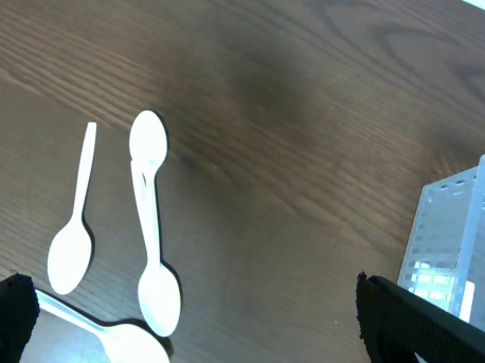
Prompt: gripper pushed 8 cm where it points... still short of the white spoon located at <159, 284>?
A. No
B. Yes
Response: B

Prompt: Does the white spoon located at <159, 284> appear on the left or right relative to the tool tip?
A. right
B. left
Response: B

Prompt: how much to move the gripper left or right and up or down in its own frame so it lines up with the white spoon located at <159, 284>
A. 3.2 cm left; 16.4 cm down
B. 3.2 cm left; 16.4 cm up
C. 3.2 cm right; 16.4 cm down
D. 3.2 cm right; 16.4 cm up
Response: A

